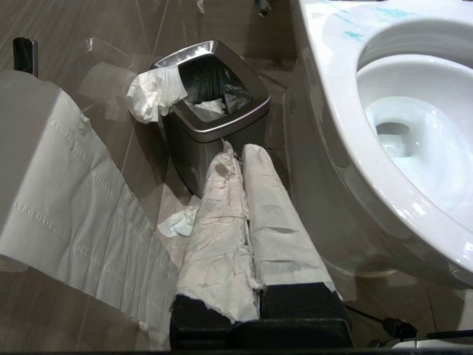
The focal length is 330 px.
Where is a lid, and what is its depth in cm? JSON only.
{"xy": [218, 76], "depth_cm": 75.0}
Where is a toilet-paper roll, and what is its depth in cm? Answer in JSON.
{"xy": [23, 197], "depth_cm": 17.6}
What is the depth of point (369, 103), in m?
0.603
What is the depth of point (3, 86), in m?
0.191
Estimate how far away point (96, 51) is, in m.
0.456
